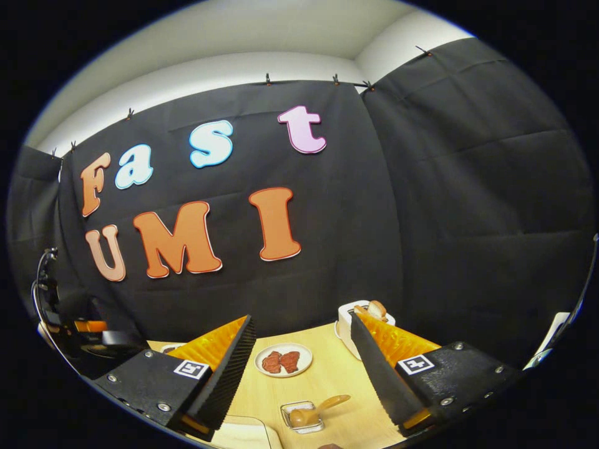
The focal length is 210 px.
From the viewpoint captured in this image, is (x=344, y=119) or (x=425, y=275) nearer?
(x=425, y=275)

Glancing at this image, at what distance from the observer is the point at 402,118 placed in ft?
2.310

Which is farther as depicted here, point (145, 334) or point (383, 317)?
point (145, 334)

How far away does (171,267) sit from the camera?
67.8 cm

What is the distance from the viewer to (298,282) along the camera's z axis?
776mm

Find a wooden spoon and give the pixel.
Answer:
[312, 416]

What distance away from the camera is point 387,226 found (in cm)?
85.9

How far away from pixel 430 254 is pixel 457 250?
14.0 cm

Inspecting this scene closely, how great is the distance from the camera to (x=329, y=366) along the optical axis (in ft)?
1.573

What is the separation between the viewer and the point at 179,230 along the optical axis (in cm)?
67.7

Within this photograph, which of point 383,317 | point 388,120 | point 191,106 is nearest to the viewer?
point 383,317

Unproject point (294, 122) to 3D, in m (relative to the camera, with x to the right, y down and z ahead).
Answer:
(-0.019, -0.489, 0.753)

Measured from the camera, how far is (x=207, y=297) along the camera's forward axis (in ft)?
2.342

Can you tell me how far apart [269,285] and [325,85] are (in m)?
1.092

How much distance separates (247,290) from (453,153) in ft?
3.269

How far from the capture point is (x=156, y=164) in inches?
25.44

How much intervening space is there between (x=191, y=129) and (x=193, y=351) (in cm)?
88.4

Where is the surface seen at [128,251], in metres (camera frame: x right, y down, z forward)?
(-0.746, 0.126, 0.636)
